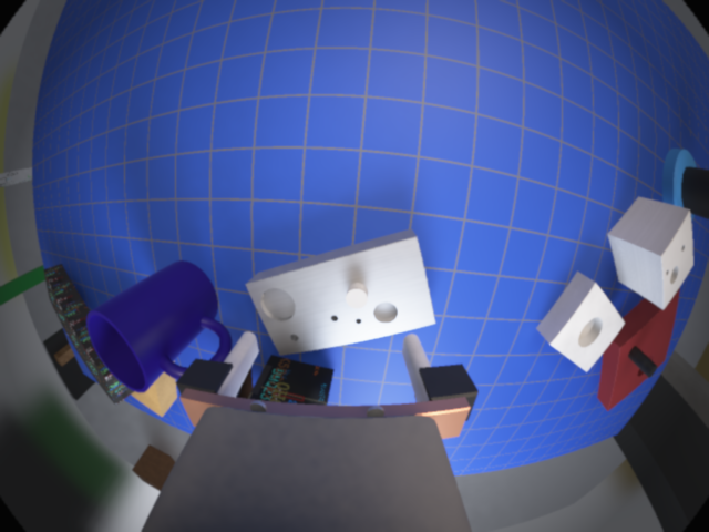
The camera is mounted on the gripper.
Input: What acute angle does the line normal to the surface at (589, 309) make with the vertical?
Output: 0 deg.
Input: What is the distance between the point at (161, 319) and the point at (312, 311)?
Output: 105 mm.
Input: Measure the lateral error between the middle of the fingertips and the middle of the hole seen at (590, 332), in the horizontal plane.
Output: 221 mm.
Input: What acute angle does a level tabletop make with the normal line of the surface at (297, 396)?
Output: 0 deg.
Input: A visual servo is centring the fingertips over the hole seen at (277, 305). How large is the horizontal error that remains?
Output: 46 mm.
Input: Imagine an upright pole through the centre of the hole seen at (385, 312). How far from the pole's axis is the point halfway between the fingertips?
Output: 31 mm.
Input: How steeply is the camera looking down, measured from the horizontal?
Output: 70 deg.
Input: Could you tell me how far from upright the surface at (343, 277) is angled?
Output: 90 deg.
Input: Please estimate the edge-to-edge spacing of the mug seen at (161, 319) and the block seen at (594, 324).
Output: 250 mm.
